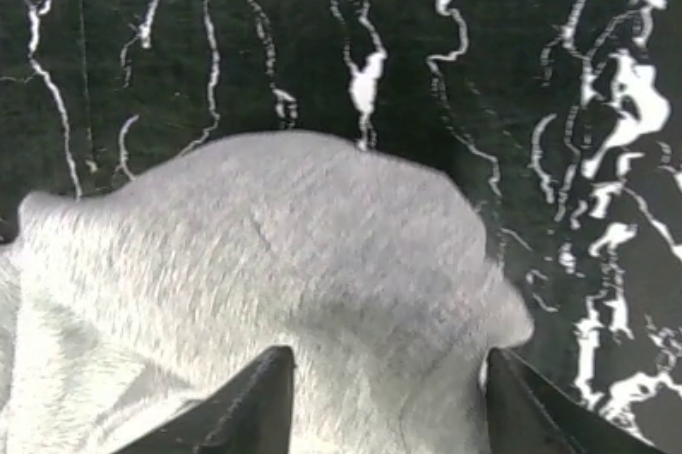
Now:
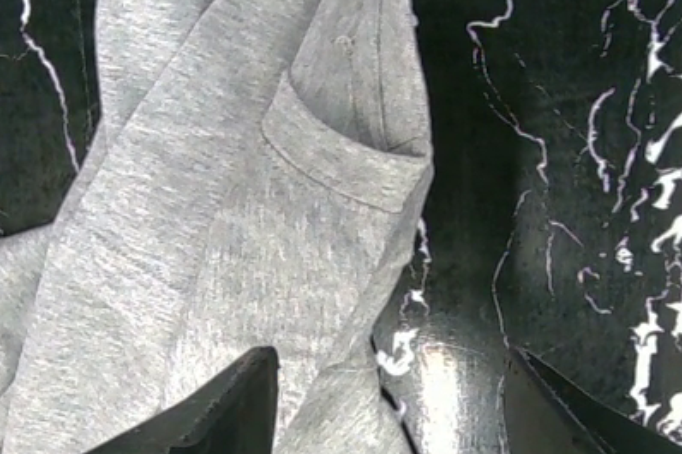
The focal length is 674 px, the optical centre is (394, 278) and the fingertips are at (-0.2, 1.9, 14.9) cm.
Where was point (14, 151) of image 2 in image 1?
[17, 165]
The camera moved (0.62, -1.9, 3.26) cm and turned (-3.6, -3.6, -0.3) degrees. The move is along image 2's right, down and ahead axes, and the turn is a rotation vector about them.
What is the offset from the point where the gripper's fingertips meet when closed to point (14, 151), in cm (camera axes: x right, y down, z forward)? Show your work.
Same point in image 1: (17, 165)
Lens distortion: small
Corrected for the turn = (17, 165) rotated by (3.6, 3.6, 0.3) degrees = (67, 123)
Parallax in x = 67 - 14 = 53 px
Pixels from centre = 67 - 394 = -327 px
Depth = (focal length * move right - pixels from centre * move ahead) / parallax = (674 * 0.62 - (-327) * 3.26) / 53 = (417.88 - (-1066.02)) / 53 = 1483.9 / 53 = 28.0 cm
Right of the camera: about -15.9 cm
Down from the camera: about -5.3 cm
Offset = (right, down, depth) - fingertips = (-15.9, -5.3, 28.0) - (-0.2, 1.9, 14.9) = (-15.7, -7.2, 13.1) cm
If I closed now, would that point be between the fingertips? no
